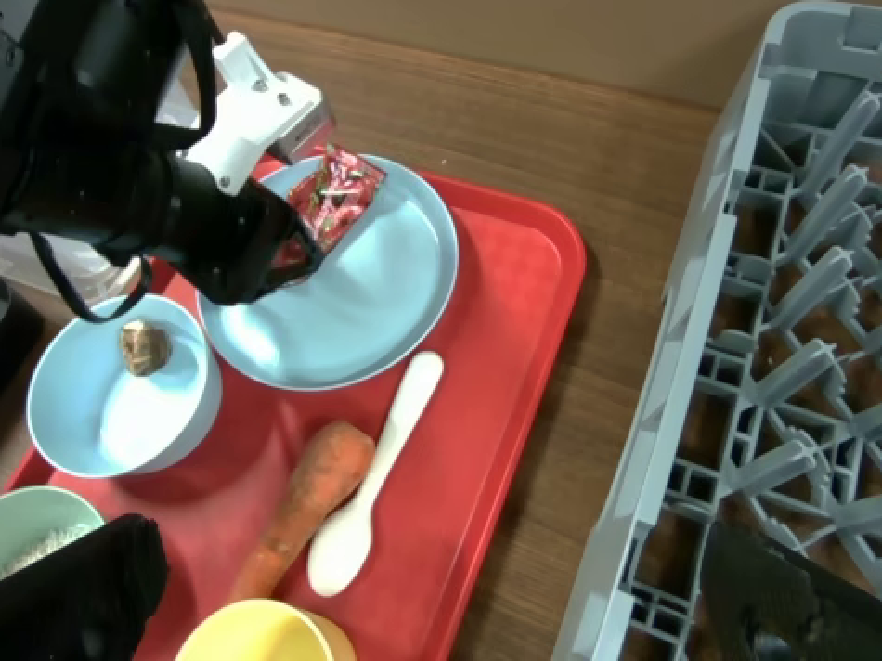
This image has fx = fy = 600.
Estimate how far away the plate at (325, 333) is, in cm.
40.2
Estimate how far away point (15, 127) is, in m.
0.220
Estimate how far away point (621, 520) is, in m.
0.275
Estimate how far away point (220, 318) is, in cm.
41.2
